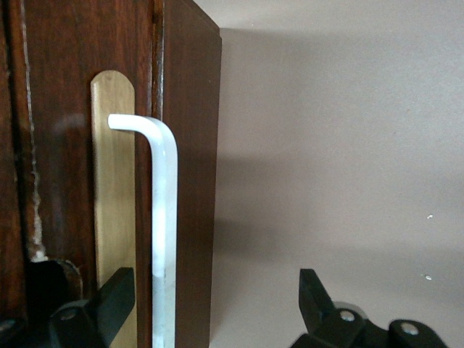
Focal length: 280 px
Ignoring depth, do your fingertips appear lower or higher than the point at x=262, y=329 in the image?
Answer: Higher
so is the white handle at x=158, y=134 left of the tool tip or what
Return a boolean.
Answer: True
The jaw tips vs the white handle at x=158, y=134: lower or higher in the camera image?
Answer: Lower
